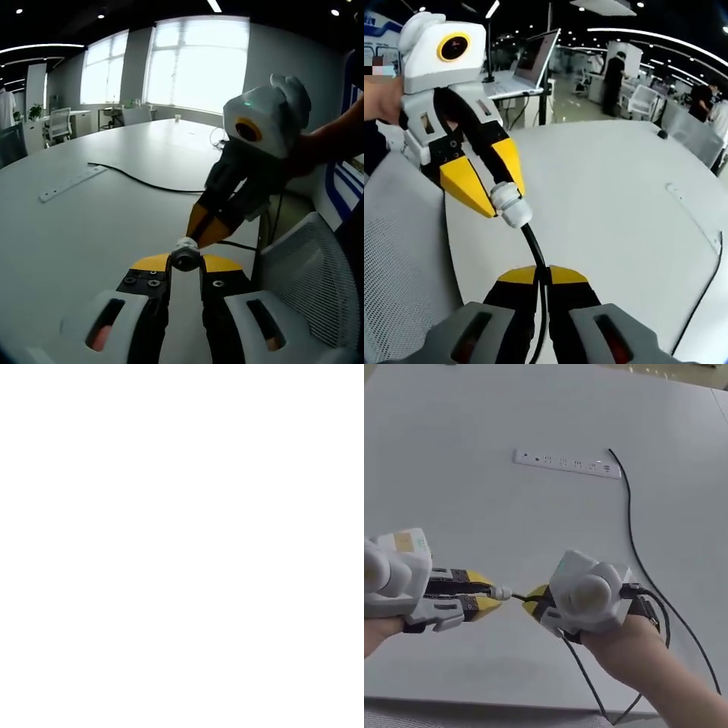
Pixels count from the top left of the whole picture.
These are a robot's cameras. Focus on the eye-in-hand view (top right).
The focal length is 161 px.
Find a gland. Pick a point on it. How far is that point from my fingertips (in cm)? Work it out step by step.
Where the fingertips would meet: pixel (542, 262), depth: about 12.5 cm
Gland: pixel (510, 207), depth: about 10.3 cm
Forward = object depth - fingertip depth = 10.3 - 12.5 = -2.2 cm
Right of the fingertips: about -2.2 cm
Down from the fingertips: about -4.9 cm
Total distance = sqrt(forward^2 + right^2 + down^2) = sqrt((-2.2)^2 + (-2.2)^2 + (-4.9)^2) = 5.8 cm
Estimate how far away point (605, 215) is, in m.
0.31
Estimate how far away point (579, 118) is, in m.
2.57
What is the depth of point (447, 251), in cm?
26.0
